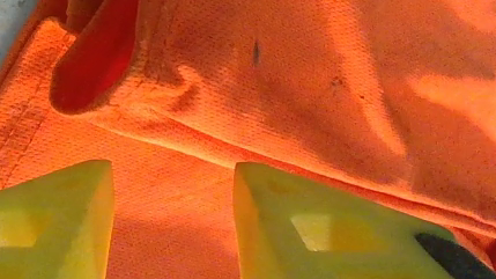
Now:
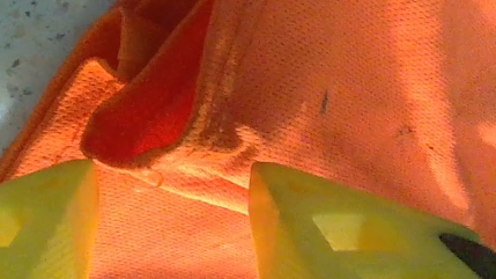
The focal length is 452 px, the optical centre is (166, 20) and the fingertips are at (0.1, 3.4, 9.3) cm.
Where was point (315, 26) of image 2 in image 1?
out of view
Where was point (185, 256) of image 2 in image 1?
[151, 207]
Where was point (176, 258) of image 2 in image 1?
[142, 209]
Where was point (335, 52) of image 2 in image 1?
[260, 8]
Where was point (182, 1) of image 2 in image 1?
out of view
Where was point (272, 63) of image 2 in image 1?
[202, 14]
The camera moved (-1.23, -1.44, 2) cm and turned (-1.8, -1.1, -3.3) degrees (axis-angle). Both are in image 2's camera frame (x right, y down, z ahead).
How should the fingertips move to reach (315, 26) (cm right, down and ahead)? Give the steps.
Same point in image 1: out of view, so can't triangulate
Estimated depth ≈ 11.2 cm
Right of the camera = (x - centre x) × depth / focal length = (315 - 166) × 11.2 / 452 = 3.7 cm
Down from the camera = (y - centre y) × depth / focal length = (26 - 20) × 11.2 / 452 = 0.1 cm
From the fingertips = (right, down, depth) - fingertips = (3.7, 0.1, 11.2) - (0.1, 3.4, 9.3) = (3.6, -3.3, 1.9) cm
Between the fingers? no
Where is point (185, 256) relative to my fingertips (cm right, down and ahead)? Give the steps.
Same point in image 1: (151, 207)
Lens distortion: small
With the camera's turn undone = (151, 207) rotated by (1.8, 1.1, 3.3) degrees = (150, 190)
Shift in y = 190 - 256 = -66 px
Pixels from centre = 190 - 20 = 170 px
Depth = (focal length × move down - pixels from centre × move ahead) / shift = (452 × (-1.44) - 170 × 2) / (-66) = (-650.88 - 340) / (-66) = -990.88 / (-66) = 15.0 cm
Right of the camera = (x - centre x) × depth / focal length = (185 - 166) × 15.0 / 452 = 0.6 cm
Down from the camera = (y - centre y) × depth / focal length = (256 - 20) × 15.0 / 452 = 7.8 cm
From the fingertips = (right, down, depth) - fingertips = (0.6, 7.8, 15.0) - (0.1, 3.4, 9.3) = (0.5, 4.4, 5.7) cm
Between the fingers? no
